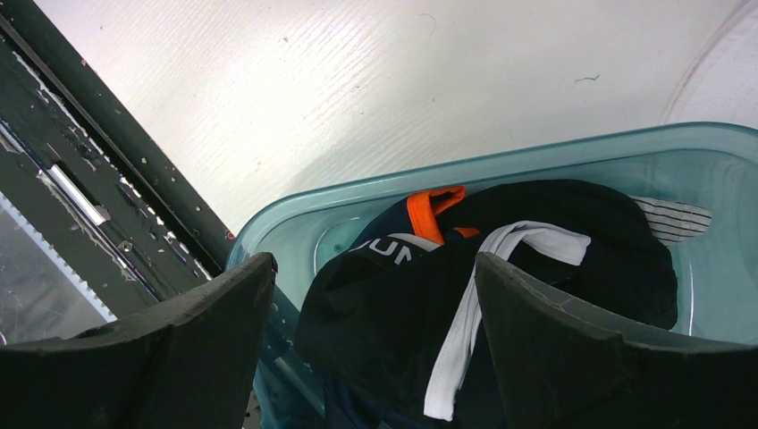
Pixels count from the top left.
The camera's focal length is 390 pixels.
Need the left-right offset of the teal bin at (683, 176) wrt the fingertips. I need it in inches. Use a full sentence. The side-to-side move that centers the gripper on the teal bin at (683, 176) is 8 in right.
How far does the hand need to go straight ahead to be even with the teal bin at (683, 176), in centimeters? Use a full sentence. Counting only the direction the gripper points, the teal bin at (683, 176) is ahead of the jaw tips by 11 cm.
